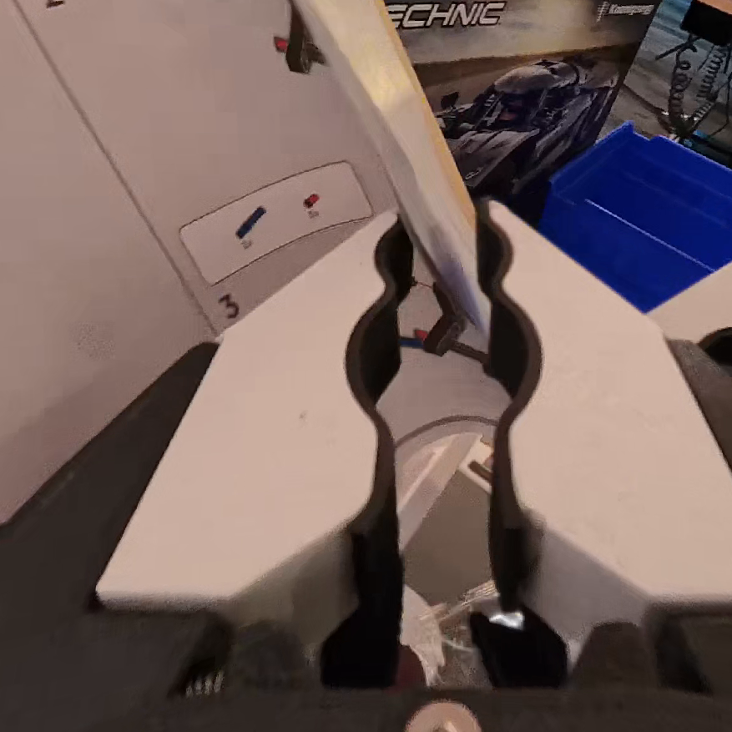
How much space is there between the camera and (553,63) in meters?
0.47

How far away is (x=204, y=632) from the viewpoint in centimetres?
6.6

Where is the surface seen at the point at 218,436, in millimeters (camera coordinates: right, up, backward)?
(-17, -7, -84)

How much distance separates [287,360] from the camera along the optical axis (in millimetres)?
94

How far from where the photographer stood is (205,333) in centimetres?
18.0

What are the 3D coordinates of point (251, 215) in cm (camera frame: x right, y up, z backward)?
(-3.0, 4.4, -18.9)

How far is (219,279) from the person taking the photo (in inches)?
7.26

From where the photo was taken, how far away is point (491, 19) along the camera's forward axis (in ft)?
1.30

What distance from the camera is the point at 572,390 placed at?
0.09 metres

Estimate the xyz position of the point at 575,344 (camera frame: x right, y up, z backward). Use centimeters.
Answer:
(3.0, 0.4, -9.1)

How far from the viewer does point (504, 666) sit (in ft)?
1.18

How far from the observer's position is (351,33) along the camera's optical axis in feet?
0.31
